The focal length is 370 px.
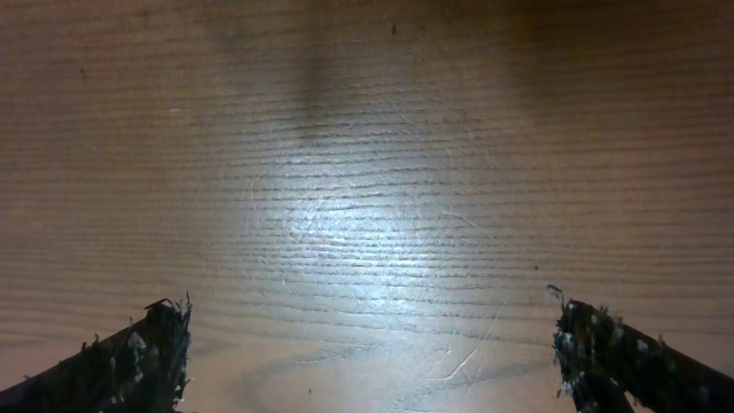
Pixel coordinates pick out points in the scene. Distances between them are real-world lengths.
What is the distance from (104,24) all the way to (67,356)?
0.197 m

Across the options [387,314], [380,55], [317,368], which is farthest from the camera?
[317,368]

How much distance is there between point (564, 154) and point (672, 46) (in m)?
0.047

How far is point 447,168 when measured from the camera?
15.1 centimetres

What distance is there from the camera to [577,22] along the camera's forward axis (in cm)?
12.5

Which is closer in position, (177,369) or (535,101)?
(177,369)

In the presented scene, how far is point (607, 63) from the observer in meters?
0.130

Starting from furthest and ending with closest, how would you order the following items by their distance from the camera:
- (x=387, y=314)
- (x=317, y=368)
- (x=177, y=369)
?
1. (x=317, y=368)
2. (x=387, y=314)
3. (x=177, y=369)

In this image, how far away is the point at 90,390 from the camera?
63mm

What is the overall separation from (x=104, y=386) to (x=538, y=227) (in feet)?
0.505

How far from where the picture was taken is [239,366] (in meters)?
0.212

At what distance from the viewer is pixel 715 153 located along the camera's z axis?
0.139m

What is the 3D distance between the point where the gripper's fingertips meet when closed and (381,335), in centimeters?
10.3

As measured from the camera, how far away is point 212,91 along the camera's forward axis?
0.147 metres

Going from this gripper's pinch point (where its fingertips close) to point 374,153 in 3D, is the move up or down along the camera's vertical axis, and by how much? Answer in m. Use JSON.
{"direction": "up", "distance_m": 0.056}

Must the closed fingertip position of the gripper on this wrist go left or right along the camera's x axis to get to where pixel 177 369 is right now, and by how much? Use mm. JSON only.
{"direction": "left", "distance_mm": 45}

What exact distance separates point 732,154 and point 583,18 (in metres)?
0.079

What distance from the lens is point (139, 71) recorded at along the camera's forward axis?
0.146 m

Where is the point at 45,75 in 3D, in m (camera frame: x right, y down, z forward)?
(-0.130, -0.053, 0.151)

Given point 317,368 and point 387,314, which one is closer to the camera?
point 387,314

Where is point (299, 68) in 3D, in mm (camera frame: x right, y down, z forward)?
(-24, -52, 140)

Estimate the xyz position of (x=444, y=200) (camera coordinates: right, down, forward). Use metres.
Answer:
(0.034, -0.002, 0.157)

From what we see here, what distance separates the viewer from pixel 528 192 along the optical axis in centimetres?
15.2

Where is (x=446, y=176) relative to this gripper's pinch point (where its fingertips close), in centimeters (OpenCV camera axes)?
(3.4, -4.7, 5.8)

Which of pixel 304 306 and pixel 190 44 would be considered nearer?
pixel 190 44

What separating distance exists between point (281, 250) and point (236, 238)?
2.2 centimetres

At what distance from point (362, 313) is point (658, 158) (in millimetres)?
142
